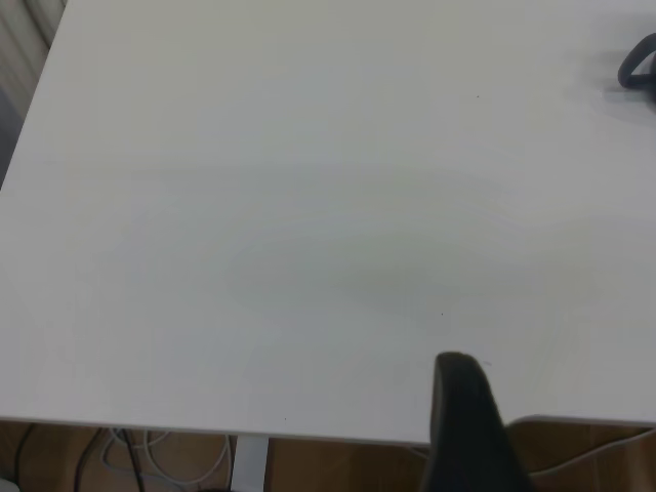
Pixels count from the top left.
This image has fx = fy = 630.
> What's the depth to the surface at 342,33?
24.6 inches.
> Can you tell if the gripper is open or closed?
Can't tell from this view.
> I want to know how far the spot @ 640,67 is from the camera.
22.4 inches.
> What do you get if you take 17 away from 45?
28
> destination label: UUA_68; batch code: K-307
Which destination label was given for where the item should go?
The destination label is UUA_68.
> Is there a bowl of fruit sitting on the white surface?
No, there isn't.
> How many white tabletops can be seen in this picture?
There is one white tabletop.
